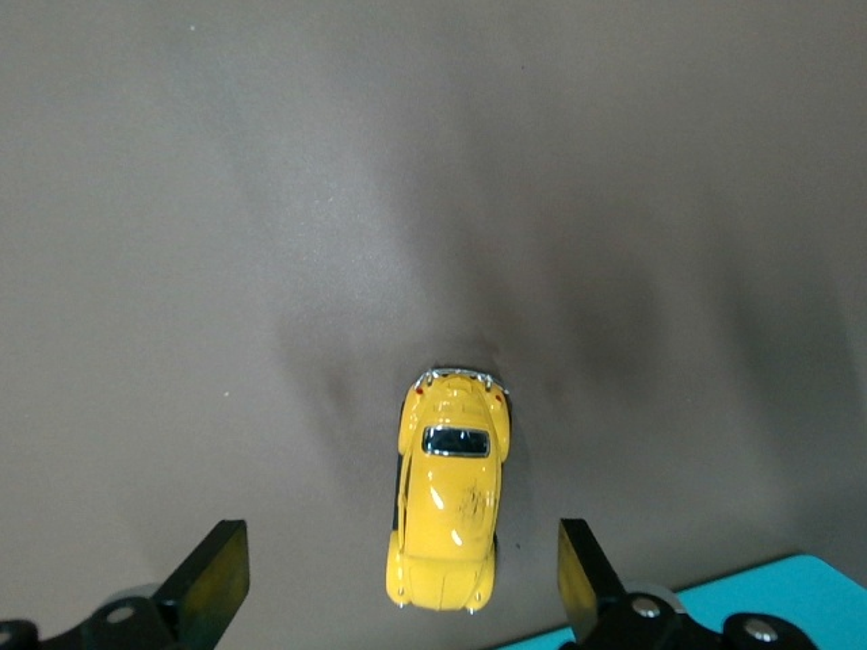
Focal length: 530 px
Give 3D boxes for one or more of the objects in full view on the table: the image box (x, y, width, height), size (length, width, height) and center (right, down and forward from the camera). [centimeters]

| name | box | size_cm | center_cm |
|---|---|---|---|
| yellow toy car | [386, 368, 125, 245] | [9.4, 4.3, 4.0] | [0.6, 6.7, 21.3] |

